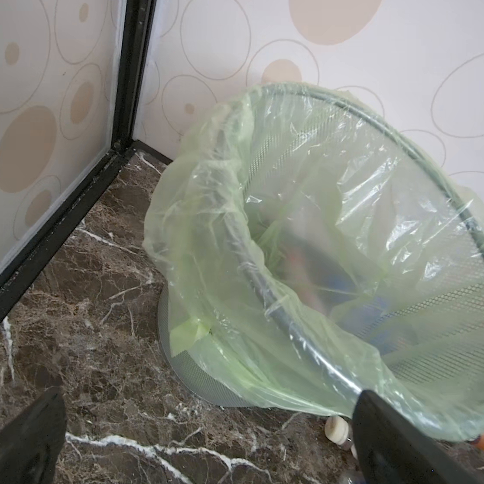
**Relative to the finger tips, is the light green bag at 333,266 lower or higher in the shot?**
higher

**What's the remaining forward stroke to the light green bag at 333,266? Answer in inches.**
8.9

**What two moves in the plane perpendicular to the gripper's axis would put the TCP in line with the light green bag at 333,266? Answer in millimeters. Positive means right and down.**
149, 85

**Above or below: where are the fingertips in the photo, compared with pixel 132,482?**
above

